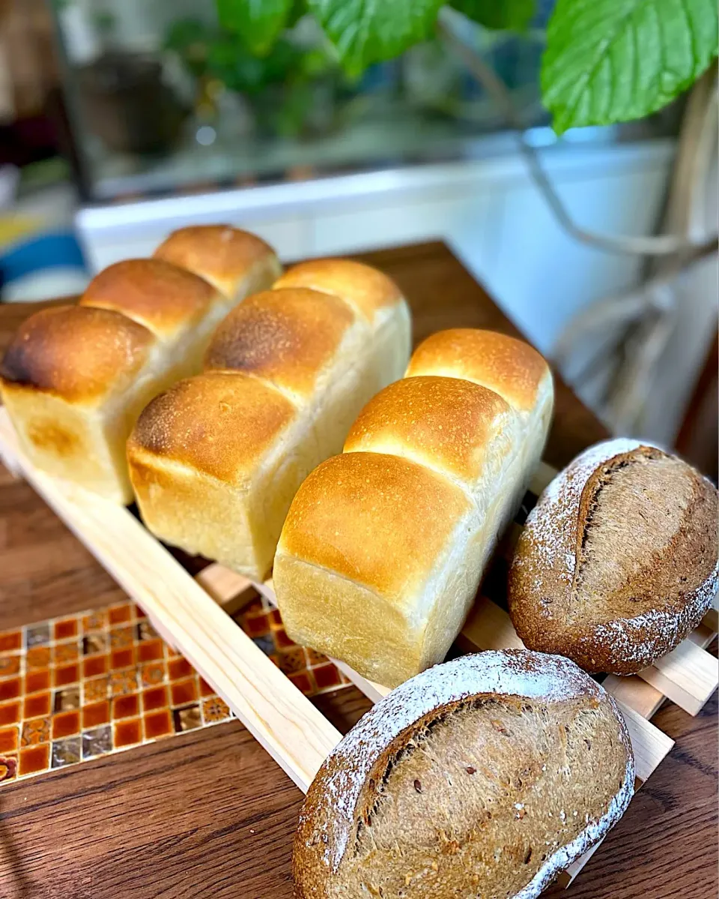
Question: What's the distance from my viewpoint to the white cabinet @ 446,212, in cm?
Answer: Approx. 113.2 cm.

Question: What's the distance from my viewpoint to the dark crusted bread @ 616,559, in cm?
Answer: Approx. 52.0 cm.

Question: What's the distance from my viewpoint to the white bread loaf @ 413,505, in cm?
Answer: Approx. 51.5 cm.

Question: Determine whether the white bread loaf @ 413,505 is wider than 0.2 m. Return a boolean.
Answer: False

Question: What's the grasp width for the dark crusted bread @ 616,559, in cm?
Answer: Approx. 12.0 cm.

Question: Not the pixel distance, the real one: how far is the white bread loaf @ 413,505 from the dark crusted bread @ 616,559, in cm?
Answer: Approx. 11.0 cm.

